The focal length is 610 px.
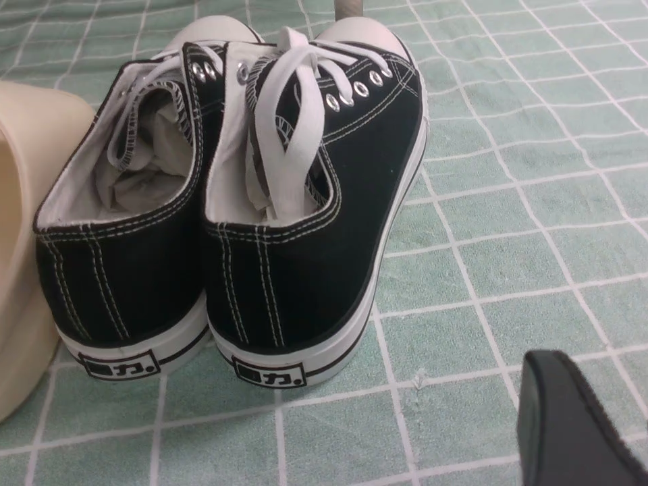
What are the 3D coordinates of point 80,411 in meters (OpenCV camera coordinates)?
(-0.101, 0.070, 0.259)

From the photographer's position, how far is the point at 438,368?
0.842 feet

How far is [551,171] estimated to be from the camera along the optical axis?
0.349 meters

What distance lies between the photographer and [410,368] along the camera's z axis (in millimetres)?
258

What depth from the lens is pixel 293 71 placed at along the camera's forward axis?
0.248m

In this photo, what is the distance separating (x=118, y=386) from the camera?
0.876 ft

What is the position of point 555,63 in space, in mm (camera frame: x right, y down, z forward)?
(169, -131, 443)

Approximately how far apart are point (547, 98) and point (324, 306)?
0.264 metres

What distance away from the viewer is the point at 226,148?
0.775ft

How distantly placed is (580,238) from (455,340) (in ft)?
0.309

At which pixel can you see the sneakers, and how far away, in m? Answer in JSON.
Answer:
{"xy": [300, 271], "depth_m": 0.214}

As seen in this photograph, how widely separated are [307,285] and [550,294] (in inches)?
5.04

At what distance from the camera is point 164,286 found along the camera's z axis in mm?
233

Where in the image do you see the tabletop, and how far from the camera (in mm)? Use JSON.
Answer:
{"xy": [562, 202], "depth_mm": 328}

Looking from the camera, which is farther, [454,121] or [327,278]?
[454,121]

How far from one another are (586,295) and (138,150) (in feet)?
0.698

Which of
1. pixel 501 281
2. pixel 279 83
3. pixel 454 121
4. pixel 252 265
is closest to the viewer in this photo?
pixel 252 265

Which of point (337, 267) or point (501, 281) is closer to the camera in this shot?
point (337, 267)

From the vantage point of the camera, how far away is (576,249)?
0.301 metres
